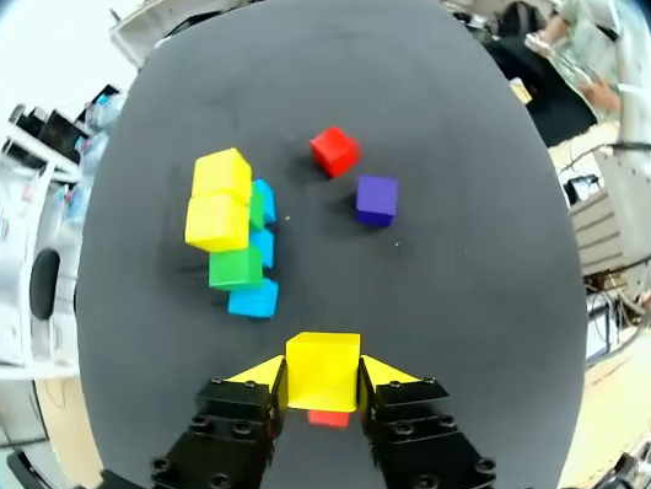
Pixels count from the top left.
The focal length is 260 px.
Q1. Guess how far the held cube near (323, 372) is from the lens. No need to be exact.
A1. Close to 10 centimeters.

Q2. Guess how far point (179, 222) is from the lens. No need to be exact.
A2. Close to 25 centimeters.

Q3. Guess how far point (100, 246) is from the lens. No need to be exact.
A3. Close to 27 centimeters.

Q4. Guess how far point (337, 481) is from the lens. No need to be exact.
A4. Close to 17 centimeters.

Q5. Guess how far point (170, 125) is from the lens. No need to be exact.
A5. Close to 30 centimeters.

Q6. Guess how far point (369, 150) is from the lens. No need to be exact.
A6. Close to 25 centimeters.

